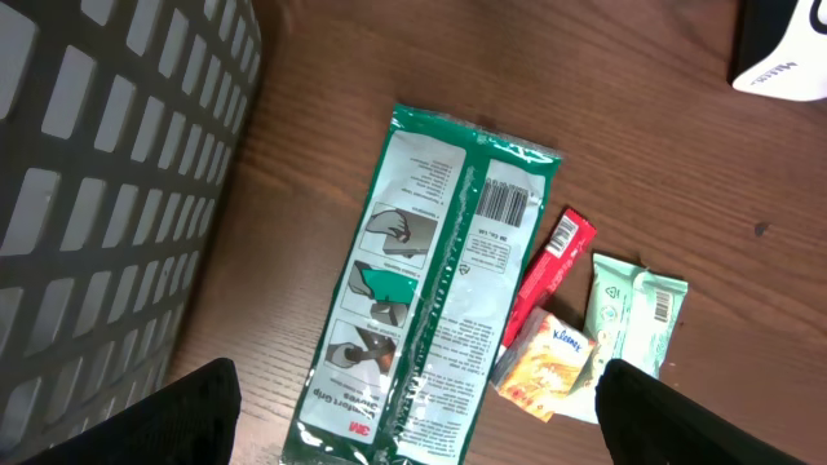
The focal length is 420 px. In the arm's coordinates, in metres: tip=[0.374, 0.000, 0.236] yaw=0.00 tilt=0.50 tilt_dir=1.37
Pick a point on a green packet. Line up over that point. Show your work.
Green packet: at (389, 404)
Going straight down, the gripper lands at: (382, 286)
Gap right in the image ≈ 0.006 m
Gap up in the image ≈ -0.090 m
Image right, in the arm's axes = (cos(yaw), sin(yaw)) = (cos(0.00), sin(0.00)) = (1.000, 0.000)
Image up, in the arm's axes = (-sin(yaw), cos(yaw)) = (0.000, 1.000)
Move = gap right × image right + gap up × image up = 0.006 × (1.000, 0.000) + (-0.090) × (0.000, 1.000) = (0.006, -0.090) m
New position = tip + move = (0.374, 0.000) + (0.006, -0.090) = (0.380, -0.090) m
Length of the move = √(0.006² + (-0.090)²) = 0.090 m
Lined up already (within 0.02 m)? 0.090 ≥ 0.02, so no
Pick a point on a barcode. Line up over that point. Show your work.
Barcode: at (504, 200)
Going straight down, the gripper lands at: (382, 286)
Gap right in the image ≈ 0.094 m
Gap up in the image ≈ 0.067 m
Image right, in the arm's axes = (cos(yaw), sin(yaw)) = (cos(0.00), sin(0.00)) = (1.000, 0.000)
Image up, in the arm's axes = (-sin(yaw), cos(yaw)) = (0.000, 1.000)
Move = gap right × image right + gap up × image up = 0.094 × (1.000, 0.000) + 0.067 × (0.000, 1.000) = (0.094, 0.067) m
New position = tip + move = (0.374, 0.000) + (0.094, 0.067) = (0.468, 0.067) m
Length of the move = √(0.094² + 0.067²) = 0.115 m
Lined up already (within 0.02 m)? 0.115 ≥ 0.02, so no
